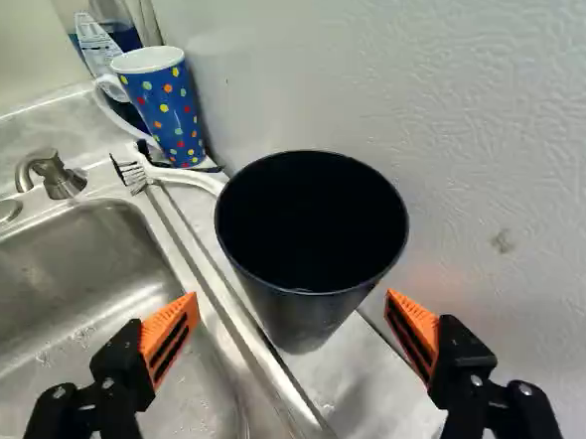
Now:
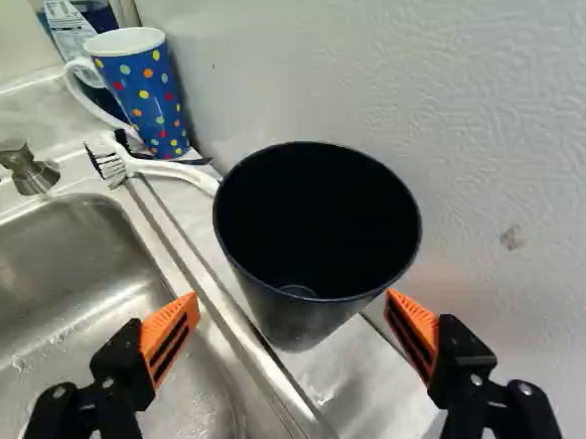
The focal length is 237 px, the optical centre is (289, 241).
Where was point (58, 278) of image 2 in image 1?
[81, 278]
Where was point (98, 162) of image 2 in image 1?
[122, 170]
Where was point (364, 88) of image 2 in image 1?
[360, 100]
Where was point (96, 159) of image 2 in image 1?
[120, 167]
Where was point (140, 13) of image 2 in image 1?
[162, 33]
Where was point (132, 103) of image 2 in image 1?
[153, 116]
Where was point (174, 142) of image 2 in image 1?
[191, 151]
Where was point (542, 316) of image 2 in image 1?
[537, 320]
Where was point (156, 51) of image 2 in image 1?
[175, 68]
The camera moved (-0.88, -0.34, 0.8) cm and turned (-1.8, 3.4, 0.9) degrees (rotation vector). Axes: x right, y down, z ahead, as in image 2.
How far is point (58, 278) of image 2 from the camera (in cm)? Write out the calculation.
Match in image 1: (81, 278)
Lens distortion: small
With the camera's turn undone = (81, 278) rotated by (1.8, -3.4, -0.9) degrees = (56, 276)
Shift in x = 56 − 58 = -2 px, too small to triangulate
Depth by eye ≈ 36.9 cm
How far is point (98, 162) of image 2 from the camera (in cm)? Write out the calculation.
Match in image 1: (122, 170)
Lens distortion: small
With the camera's turn undone = (122, 170) rotated by (1.8, -3.4, -0.9) degrees = (97, 161)
Shift in x = 97 − 98 = -1 px, too small to triangulate
Depth by eye ≈ 29.0 cm
